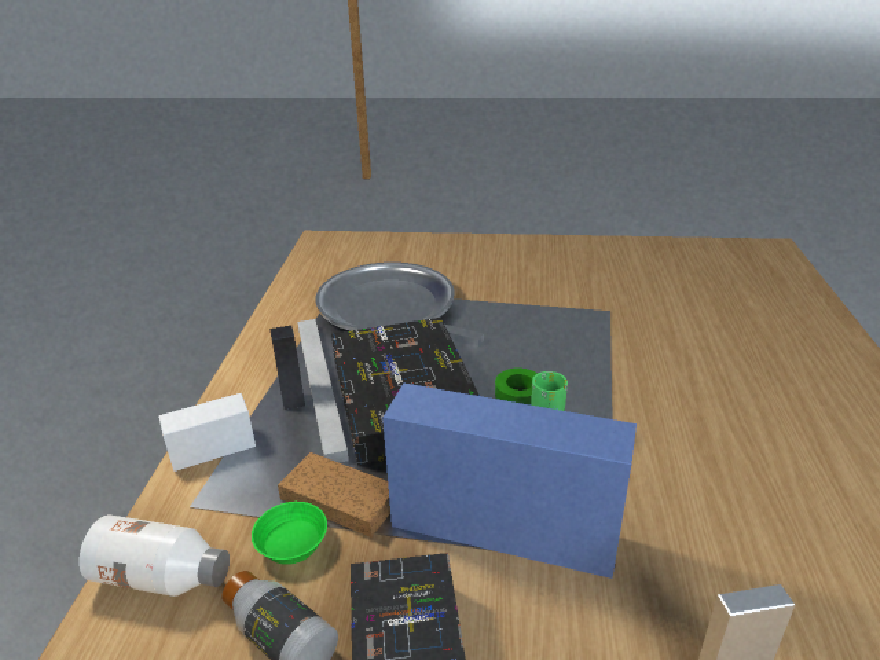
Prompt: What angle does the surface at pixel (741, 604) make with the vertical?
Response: ~89 deg

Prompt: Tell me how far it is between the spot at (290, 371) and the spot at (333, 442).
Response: ~10.2 cm

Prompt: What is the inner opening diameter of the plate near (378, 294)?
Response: ~19.0 cm

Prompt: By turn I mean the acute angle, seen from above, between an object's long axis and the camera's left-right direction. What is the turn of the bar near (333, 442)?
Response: ~74 deg

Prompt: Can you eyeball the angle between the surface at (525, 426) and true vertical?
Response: ~90 deg

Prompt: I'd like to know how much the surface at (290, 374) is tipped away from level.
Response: ~90 deg

